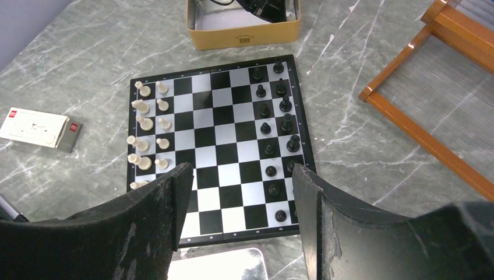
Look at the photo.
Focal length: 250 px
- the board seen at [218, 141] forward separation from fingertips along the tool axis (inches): 6.5
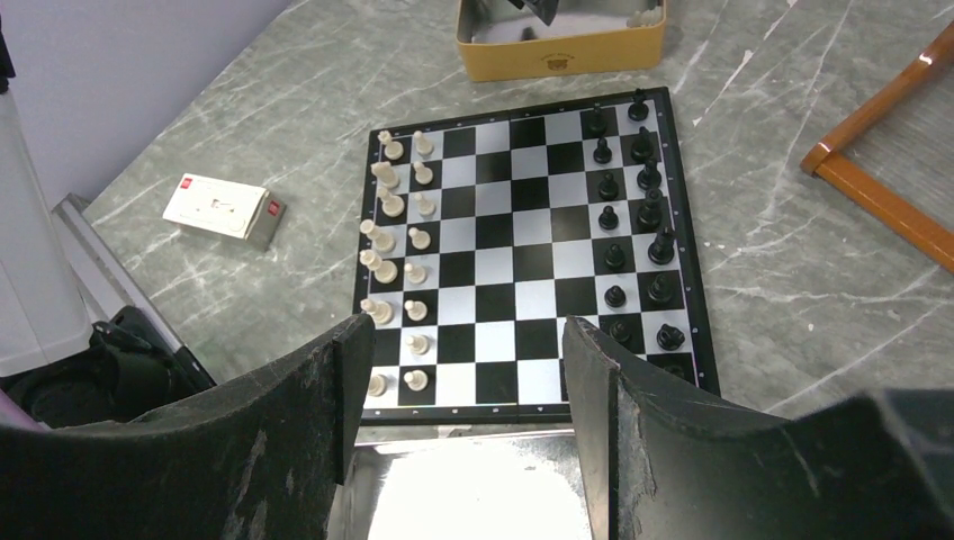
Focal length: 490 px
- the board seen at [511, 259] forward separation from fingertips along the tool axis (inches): 7.2
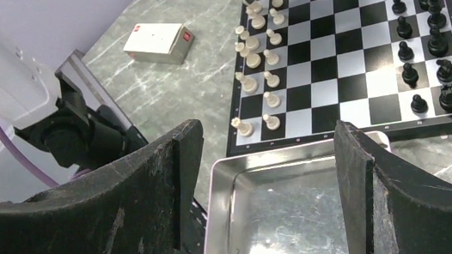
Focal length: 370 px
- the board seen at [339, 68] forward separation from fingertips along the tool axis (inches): 8.3
